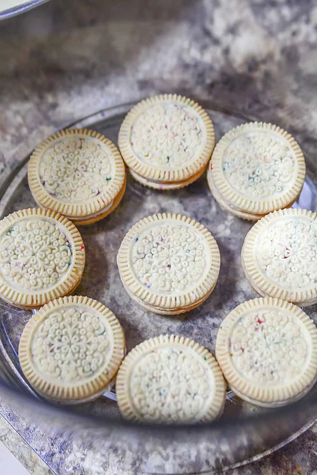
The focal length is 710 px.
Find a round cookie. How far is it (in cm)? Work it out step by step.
Location: (169, 382)
Edges: (116, 378), (224, 386)
Apparent size = √((224 - 116)² + (386 - 378)²) = 108 px
True size ≈ 4.5 cm
Depth = focal length × true size / apparent size = 710 × 4.5 / 108 = 29.6 cm
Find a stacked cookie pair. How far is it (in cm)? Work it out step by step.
Location: (256, 170)
Edges: (215, 198), (297, 144)
Apparent size = √((297 - 215)² + (198 - 144)²) = 98 px
True size ≈ 4.7 cm
Depth = focal length × true size / apparent size = 710 × 4.7 / 98 = 34.1 cm
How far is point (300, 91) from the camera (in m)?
0.35
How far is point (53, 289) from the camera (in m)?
0.32
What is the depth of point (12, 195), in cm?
34.8
